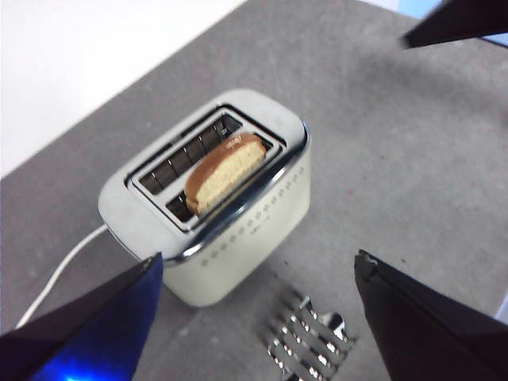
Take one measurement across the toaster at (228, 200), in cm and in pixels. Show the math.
True size ≈ 21.5 cm
Edge pixels: (166, 132), (272, 249)
Apparent size = √((272 − 166)² + (249 − 132)²) = 158 px
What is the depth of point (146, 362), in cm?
48.5
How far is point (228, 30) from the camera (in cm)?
86.9
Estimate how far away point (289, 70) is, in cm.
76.8
